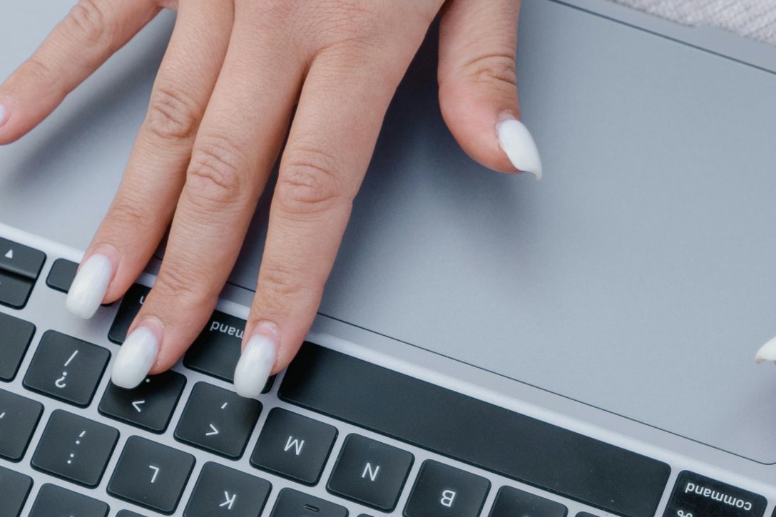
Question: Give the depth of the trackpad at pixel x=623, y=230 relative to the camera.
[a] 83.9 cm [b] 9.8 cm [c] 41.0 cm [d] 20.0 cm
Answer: [c] 41.0 cm

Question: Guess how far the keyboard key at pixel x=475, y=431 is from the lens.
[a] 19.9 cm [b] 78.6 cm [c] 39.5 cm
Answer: [c] 39.5 cm

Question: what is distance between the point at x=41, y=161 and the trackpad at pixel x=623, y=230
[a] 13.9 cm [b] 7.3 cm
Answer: [a] 13.9 cm

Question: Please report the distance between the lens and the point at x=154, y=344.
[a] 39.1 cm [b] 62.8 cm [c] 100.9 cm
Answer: [a] 39.1 cm

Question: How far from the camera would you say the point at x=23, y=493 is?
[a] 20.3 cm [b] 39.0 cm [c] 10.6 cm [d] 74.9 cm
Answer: [b] 39.0 cm

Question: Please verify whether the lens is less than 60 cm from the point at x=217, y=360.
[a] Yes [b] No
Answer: [a] Yes

